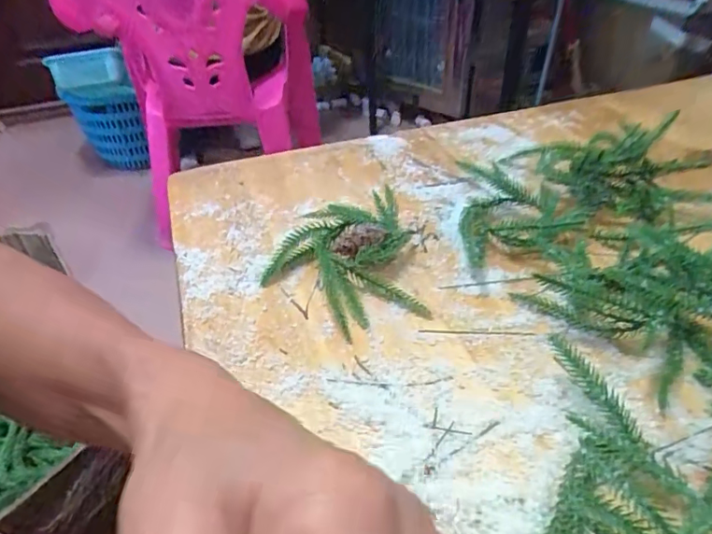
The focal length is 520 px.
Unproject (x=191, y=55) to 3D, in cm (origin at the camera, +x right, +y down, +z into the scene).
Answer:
(-40.9, -52.5, 130.2)

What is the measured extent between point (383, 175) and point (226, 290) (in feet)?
0.654

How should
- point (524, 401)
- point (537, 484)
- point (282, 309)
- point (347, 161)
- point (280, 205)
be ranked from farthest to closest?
point (347, 161) > point (280, 205) > point (282, 309) > point (524, 401) > point (537, 484)

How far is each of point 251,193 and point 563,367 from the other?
0.307 metres

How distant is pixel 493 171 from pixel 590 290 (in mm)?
146

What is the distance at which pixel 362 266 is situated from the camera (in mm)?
372

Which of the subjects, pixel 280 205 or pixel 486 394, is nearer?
pixel 486 394

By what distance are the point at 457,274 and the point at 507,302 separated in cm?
4.3

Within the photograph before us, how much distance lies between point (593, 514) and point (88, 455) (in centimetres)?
50.0

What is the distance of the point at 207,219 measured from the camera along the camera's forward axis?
1.490ft

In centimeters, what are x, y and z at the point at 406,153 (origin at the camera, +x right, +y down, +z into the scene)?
(5.1, -11.4, 52.5)

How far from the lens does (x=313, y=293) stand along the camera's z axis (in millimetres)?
377

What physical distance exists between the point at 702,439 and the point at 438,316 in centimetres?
15.8

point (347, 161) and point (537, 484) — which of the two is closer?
point (537, 484)

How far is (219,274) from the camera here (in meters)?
0.396

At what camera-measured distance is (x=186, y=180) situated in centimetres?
50.3

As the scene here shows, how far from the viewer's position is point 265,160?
1.735ft

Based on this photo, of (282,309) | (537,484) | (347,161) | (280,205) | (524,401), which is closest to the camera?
(537,484)

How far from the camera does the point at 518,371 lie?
0.314m

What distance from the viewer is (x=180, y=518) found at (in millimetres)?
117

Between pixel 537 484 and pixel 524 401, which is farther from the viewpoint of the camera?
pixel 524 401

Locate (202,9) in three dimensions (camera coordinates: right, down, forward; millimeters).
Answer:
(-349, -585, 1192)

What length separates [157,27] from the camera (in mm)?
1298
